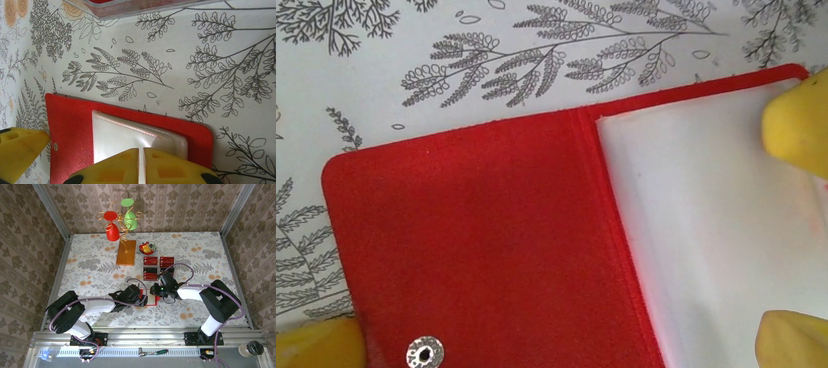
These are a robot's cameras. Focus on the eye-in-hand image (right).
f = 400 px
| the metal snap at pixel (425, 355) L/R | left |
